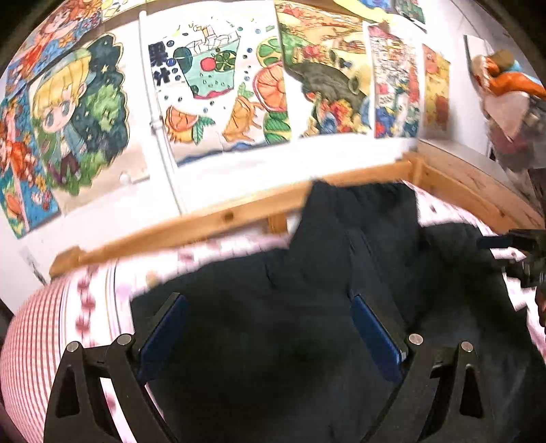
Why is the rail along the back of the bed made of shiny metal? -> It isn't metal; it's wooden.
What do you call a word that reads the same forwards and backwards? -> A palindrome
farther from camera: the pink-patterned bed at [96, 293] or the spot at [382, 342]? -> The pink-patterned bed at [96, 293] is further away.
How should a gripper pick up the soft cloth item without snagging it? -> Pinch an edge gently and lift slowly.
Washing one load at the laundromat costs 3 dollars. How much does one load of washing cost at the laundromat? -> 3 dollars
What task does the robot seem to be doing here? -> Handling or folding a garment on a bed.
